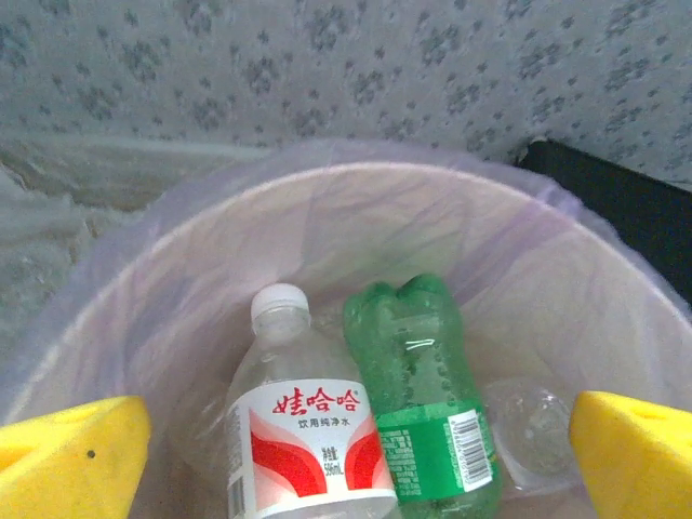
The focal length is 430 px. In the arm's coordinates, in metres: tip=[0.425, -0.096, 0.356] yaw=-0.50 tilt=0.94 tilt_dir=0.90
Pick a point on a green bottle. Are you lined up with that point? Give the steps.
Green bottle: pixel (427, 401)
Going straight down, the gripper lands at: (310, 443)
Error right in the image: about 0.054 m
Error up in the image: about 0.019 m
Image right, in the arm's axes = (cos(yaw), sin(yaw)) = (cos(-0.50), sin(-0.50)) = (0.878, -0.479)
Image up, in the arm's axes = (-sin(yaw), cos(yaw)) = (0.479, 0.878)
Move = error right * image right + error up * image up = 0.054 * (0.878, -0.479) + 0.019 * (0.479, 0.878) = (0.057, -0.009) m
Target = tip + move = (0.425, -0.096) + (0.057, -0.009) = (0.482, -0.105) m
Length of the move = sqrt(0.057^2 + (-0.009)^2) = 0.058 m
Lined up (within 0.02 m)? 0.058 >= 0.02, so no
